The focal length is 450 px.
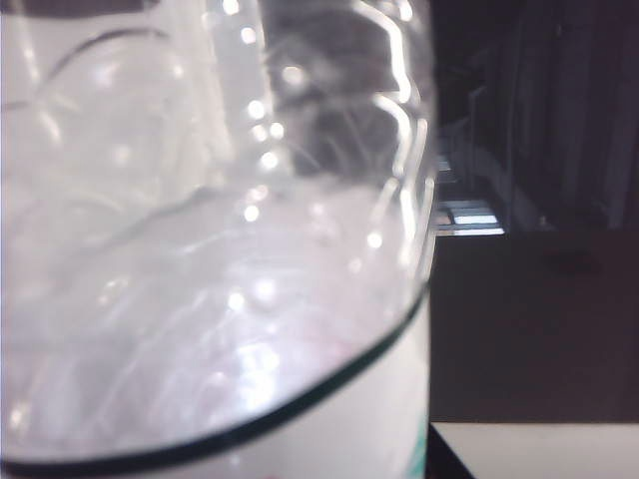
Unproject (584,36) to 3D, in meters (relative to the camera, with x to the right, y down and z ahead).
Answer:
(0.233, -0.181, 0.409)

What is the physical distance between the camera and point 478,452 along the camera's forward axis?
0.58m

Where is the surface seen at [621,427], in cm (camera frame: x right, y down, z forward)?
(37.8, 24.2, 57.9)

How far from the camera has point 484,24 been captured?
1.361ft

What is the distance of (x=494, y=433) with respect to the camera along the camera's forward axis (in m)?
0.60

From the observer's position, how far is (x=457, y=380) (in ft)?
1.95

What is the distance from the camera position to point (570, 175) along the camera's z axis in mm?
464

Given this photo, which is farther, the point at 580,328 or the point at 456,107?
the point at 580,328

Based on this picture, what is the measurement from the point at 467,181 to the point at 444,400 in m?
0.31

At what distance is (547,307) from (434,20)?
343 millimetres

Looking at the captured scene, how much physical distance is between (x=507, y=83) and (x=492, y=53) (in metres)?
0.03

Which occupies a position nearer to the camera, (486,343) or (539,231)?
(539,231)

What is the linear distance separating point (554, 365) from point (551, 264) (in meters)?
0.14

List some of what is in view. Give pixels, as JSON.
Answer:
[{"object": "bottle", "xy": [220, 260]}]

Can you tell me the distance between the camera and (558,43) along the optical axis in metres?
0.41

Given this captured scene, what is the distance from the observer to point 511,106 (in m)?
0.44

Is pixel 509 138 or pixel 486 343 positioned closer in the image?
pixel 509 138

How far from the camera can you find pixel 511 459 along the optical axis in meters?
0.56
